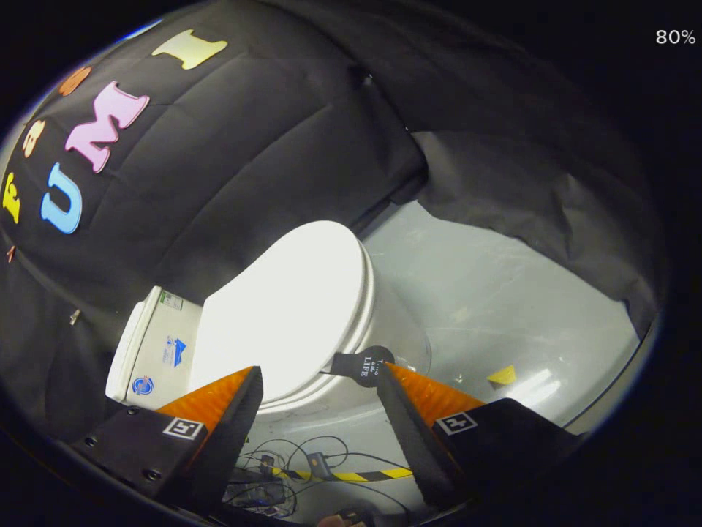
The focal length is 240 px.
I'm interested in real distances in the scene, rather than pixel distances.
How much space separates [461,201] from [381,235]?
0.342 metres

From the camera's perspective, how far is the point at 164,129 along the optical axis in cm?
45.9

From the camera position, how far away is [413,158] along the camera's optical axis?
872 mm

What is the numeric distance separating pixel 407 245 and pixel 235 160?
0.679m

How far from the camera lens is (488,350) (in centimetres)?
43.5

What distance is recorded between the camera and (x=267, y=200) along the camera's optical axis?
0.819 meters

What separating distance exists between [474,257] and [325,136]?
2.212 ft

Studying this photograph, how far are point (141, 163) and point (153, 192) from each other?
0.149 metres

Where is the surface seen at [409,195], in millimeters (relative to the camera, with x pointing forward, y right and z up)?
(1070, 287, 371)

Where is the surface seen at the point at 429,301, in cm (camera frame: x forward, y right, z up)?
(61.6, 21.8, -11.9)

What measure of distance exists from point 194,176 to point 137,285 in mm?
689

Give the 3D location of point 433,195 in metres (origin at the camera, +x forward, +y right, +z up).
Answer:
(0.867, 0.335, 0.307)

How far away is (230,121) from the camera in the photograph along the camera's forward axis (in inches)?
21.87

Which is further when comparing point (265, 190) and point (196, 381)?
point (265, 190)

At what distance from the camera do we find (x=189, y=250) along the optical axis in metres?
0.809

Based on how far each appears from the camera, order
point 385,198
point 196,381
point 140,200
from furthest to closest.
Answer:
point 385,198 → point 140,200 → point 196,381

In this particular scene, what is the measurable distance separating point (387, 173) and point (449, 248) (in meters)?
0.480

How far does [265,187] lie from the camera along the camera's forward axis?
0.780 metres

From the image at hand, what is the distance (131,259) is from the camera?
692 millimetres

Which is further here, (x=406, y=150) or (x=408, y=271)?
(x=406, y=150)

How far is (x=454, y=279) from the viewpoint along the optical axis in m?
0.612

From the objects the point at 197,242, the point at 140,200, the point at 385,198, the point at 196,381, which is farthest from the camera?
the point at 385,198

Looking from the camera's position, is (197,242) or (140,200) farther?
(197,242)
